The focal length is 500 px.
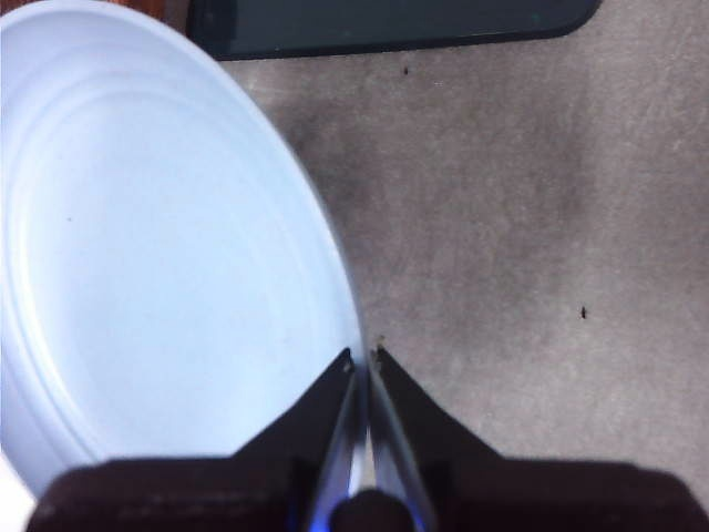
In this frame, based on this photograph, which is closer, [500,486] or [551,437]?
[500,486]

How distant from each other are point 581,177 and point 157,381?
0.218m

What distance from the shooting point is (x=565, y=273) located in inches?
9.94

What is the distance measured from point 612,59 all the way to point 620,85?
1.5 centimetres

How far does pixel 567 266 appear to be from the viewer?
25.2 centimetres

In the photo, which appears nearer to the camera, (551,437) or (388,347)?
(551,437)

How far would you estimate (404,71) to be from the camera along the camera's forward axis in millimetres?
298

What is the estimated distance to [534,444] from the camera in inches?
9.86

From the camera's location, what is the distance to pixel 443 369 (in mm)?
271

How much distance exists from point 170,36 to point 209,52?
0.235 meters

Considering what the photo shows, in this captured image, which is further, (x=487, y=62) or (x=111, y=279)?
(x=487, y=62)

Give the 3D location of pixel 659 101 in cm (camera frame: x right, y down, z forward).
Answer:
(14.4, -7.9, 24.4)

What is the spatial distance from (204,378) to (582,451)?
0.592 ft

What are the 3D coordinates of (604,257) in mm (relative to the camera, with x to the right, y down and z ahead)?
(118, -3, 246)

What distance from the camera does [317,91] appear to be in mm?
320

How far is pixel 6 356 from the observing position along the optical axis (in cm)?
20.5

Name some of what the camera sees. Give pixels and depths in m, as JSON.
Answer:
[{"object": "light-blue plate", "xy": [167, 255], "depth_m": 0.178}]

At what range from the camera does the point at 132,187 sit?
0.176m
